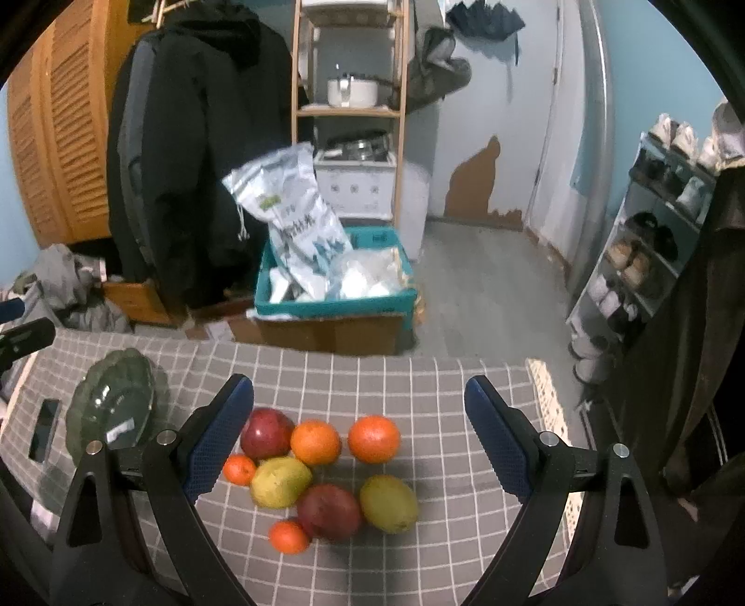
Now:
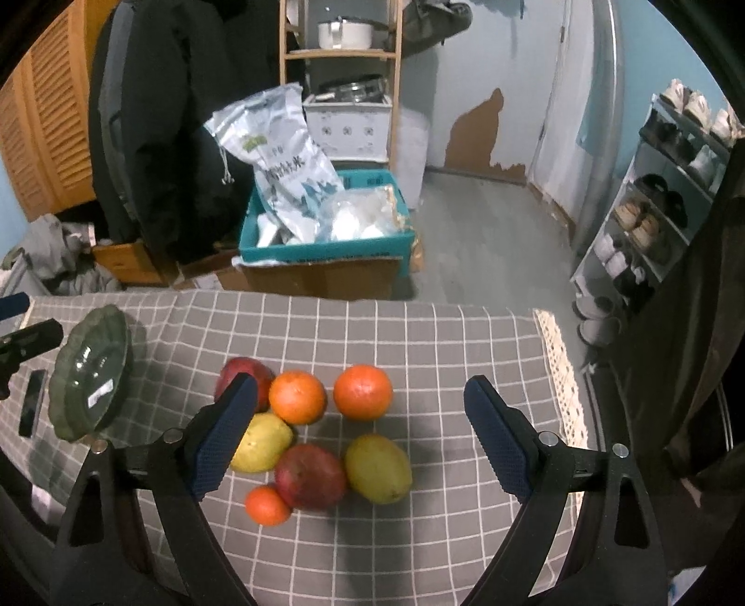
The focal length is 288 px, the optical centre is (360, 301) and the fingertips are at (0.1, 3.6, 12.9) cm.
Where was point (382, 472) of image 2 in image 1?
[392, 504]
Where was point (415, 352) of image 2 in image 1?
[419, 403]
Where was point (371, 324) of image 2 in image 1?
[380, 378]
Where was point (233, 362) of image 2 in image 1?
[257, 412]
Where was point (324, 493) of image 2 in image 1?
[341, 524]
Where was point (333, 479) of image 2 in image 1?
[349, 513]
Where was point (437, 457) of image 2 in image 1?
[440, 493]
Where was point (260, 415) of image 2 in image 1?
[283, 458]
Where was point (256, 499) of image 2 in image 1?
[279, 532]
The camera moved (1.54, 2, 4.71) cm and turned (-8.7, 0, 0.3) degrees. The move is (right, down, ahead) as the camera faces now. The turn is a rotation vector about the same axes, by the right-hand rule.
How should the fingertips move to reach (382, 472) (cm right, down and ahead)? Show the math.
In image 1: (392, 504)
Lens distortion: too large to triangulate
Estimated depth ~ 22.9 cm
Right of the camera ~ 2.1 cm
Down from the camera ~ 15.5 cm
From the fingertips = (right, down, depth) - fingertips = (2.1, 15.5, 22.9) - (0.1, 3.6, 12.9) = (2.0, 11.9, 10.0) cm
Would the fingertips close on that exact spot? no
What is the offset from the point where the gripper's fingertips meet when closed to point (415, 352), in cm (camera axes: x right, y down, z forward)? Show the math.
In image 1: (419, 403)
Lens distortion: small
Without the rotation = (419, 403) rotated by (8.7, 0, -0.3) degrees = (417, 356)
Shift in y = 356 - 352 = 4 px, too small to triangulate
Estimated depth ~ 37.1 cm
Right of the camera ~ 7.3 cm
Down from the camera ~ 6.7 cm
From the fingertips = (right, down, depth) - fingertips = (7.3, 6.7, 37.1) - (0.1, 3.6, 12.9) = (7.2, 3.1, 24.2) cm
Would the fingertips close on that exact spot? no
